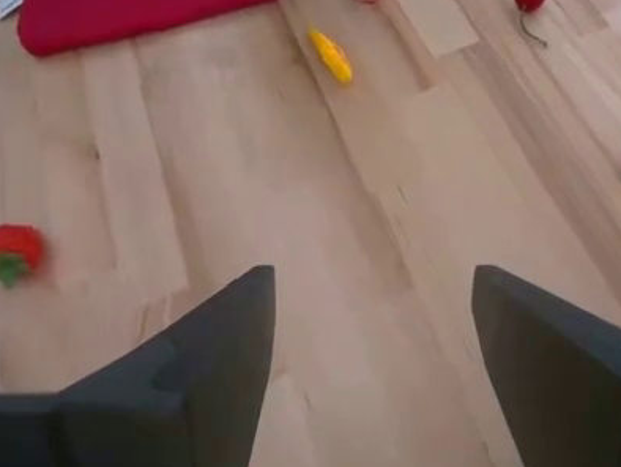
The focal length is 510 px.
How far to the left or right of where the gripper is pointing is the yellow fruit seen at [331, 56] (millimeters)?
left by 13
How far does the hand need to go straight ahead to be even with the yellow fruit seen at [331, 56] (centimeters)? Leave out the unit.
32.6
